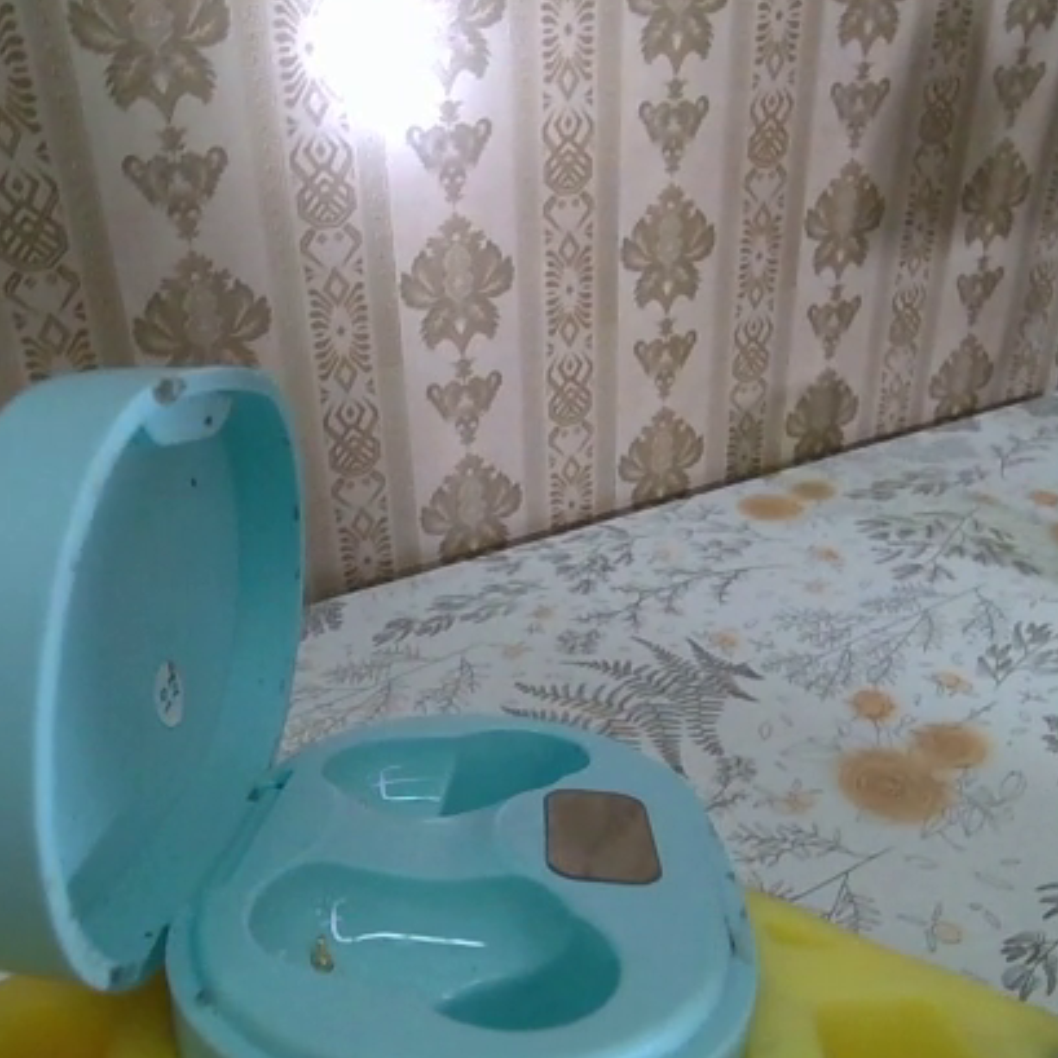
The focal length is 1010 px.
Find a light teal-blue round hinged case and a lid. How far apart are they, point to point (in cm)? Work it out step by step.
Light teal-blue round hinged case: pixel (453, 942), depth ≈ 7.0 cm
Lid: pixel (109, 596), depth ≈ 7.4 cm
Gap across the image ≈ 3.5 cm
Depth gap = 7.4 − 7.0 = 0.4 cm
Distance = √(gap across the image² + depth gap²) = √(3.5² + 0.4²) = 3.5 cm
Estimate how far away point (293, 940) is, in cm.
6.8
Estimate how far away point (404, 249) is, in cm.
53.3
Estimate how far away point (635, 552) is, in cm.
60.8
